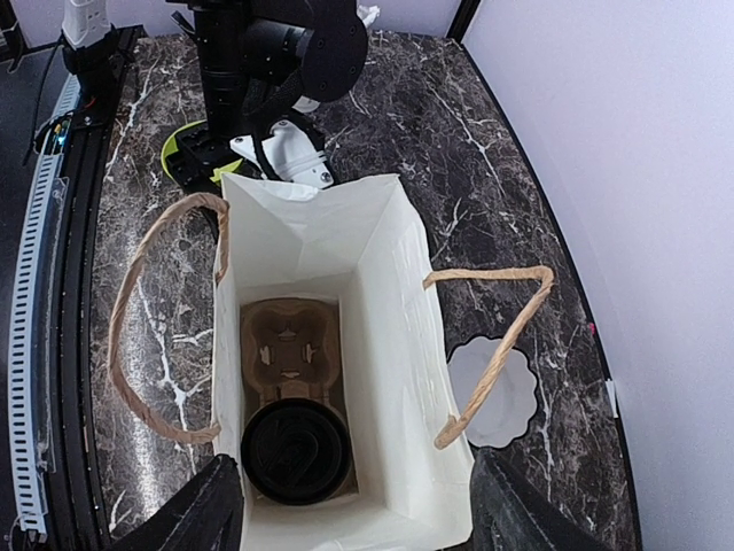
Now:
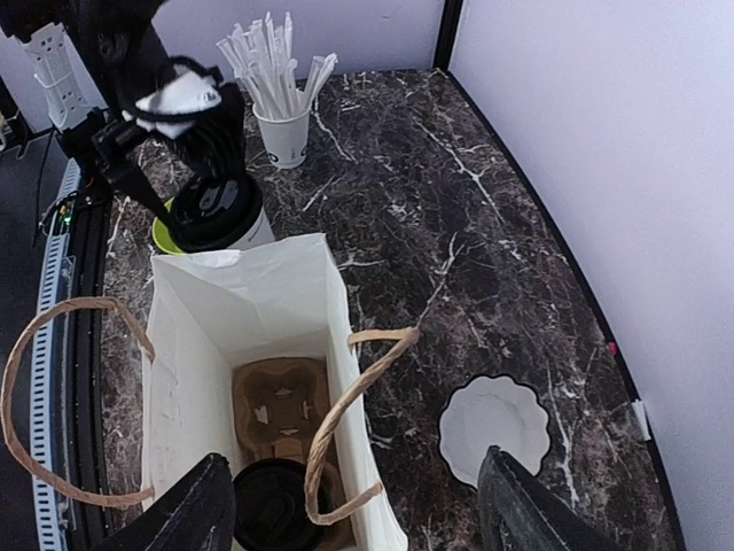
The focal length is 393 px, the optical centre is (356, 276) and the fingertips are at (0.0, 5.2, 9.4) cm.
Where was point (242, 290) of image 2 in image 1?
[300, 227]
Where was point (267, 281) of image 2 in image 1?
[327, 221]
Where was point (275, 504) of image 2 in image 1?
[296, 447]
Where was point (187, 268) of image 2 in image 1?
[256, 194]
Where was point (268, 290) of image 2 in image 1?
[323, 230]
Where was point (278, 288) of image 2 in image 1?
[332, 228]
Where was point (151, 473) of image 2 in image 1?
[216, 407]
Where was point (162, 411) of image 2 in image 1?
[220, 339]
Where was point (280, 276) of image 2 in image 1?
[341, 216]
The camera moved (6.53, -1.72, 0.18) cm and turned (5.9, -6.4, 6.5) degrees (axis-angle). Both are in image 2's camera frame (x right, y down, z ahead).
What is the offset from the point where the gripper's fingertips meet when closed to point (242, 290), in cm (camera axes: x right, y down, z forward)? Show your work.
In image 1: (300, 227)
Lens distortion: small
Without the rotation = (300, 227) rotated by (-5.9, 6.4, -6.5) degrees = (342, 272)
Parallax in x = 342 − 242 = 100 px
Pixels from centre = 342 − 356 = -14 px
Depth = (focal length × move right − pixels from centre × move ahead) / parallax = (393 × 6.53 − (-14) × 0.18) / 100 = (2566.29 − (-2.52)) / 100 = 2568.81 / 100 = 25.7 cm
Right of the camera ≈ -7.7 cm
Down from the camera ≈ 1.0 cm
From the fingertips = (right, down, depth) − fingertips = (-7.7, 1.0, 25.7) − (0.0, 5.2, 9.4) = (-7.7, -4.2, 16.3) cm
Would closing now pinch that exact spot? no
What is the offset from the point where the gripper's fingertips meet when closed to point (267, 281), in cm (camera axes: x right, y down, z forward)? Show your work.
In image 1: (327, 221)
Lens distortion: small
Without the rotation = (327, 221) rotated by (-5.9, 6.4, -6.5) degrees = (367, 263)
Parallax in x = 367 − 267 = 100 px
Pixels from centre = 367 − 356 = 11 px
Depth = (focal length × move right − pixels from centre × move ahead) / parallax = (393 × 6.53 − 11 × 0.18) / 100 = (2566.29 − 1.98) / 100 = 2564.31 / 100 = 25.6 cm
Right of the camera = (x − centre x) × depth / focal length = (267 − 356) × 25.6 / 393 = -5.8 cm
Down from the camera = (y − centre y) × depth / focal length = (281 − 276) × 25.6 / 393 = 0.3 cm
From the fingertips = (right, down, depth) − fingertips = (-5.8, 0.3, 25.6) − (0.0, 5.2, 9.4) = (-5.8, -4.9, 16.2) cm
Would closing now pinch that exact spot? no
